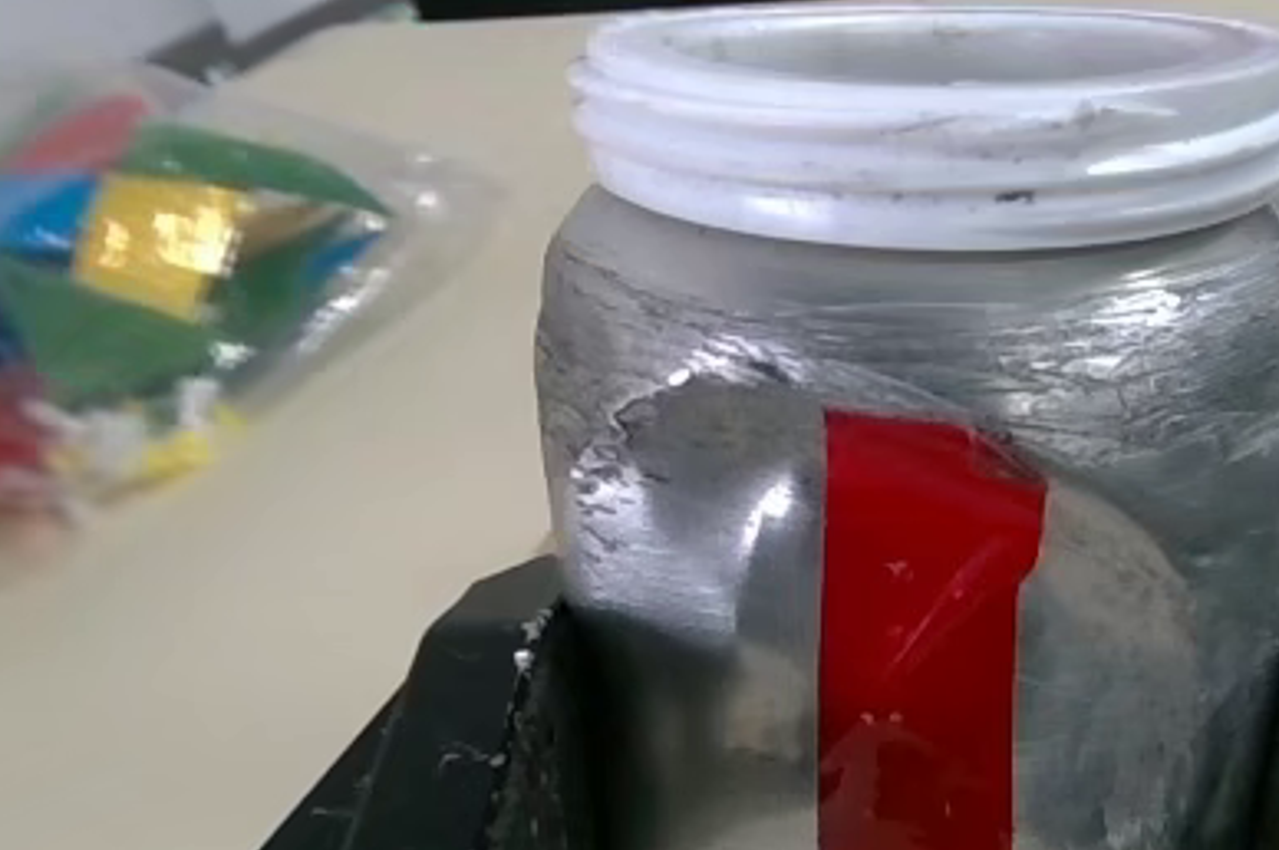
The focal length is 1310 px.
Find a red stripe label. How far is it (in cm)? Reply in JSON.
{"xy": [931, 518], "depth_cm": 6.8}
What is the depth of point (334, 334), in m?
0.399
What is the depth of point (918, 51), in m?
0.079
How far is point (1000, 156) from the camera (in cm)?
6.3
